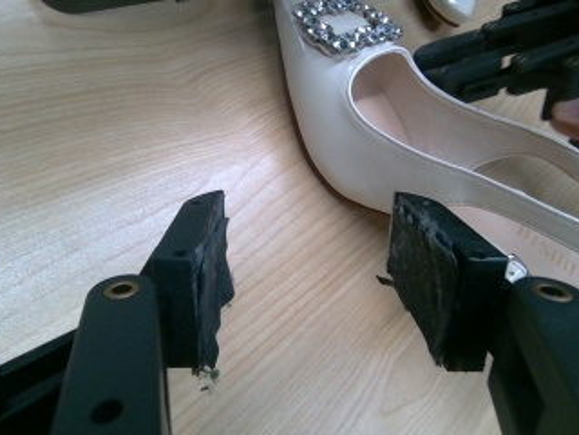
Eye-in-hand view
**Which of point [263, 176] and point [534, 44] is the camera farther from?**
point [534, 44]

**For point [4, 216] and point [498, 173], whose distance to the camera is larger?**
point [498, 173]

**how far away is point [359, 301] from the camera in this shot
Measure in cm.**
19.3 cm

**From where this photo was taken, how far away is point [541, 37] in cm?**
23.2 cm

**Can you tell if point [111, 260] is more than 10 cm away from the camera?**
yes

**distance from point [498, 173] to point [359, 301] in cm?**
18.0 cm

